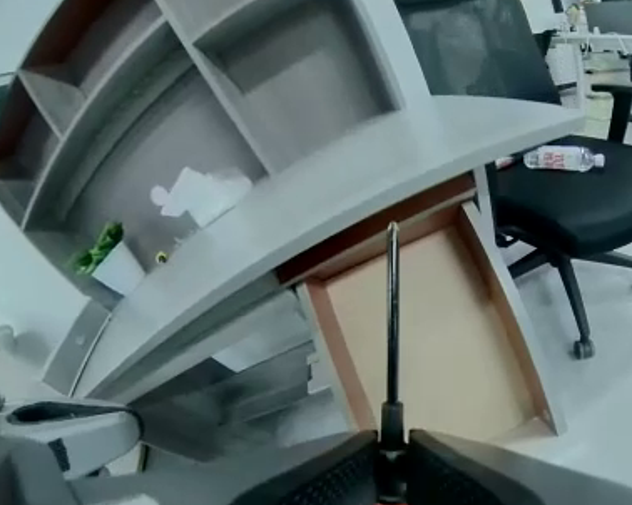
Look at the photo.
the surface at x=612, y=260 farther than the surface at x=408, y=186 by: 29.6 centimeters
sensor-to-surface at x=537, y=184 distance: 48.0 centimeters
farther object (the open wooden drawer at x=427, y=330 | the surface at x=183, y=204): the surface at x=183, y=204
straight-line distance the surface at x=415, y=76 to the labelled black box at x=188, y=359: no labelled black box in this image
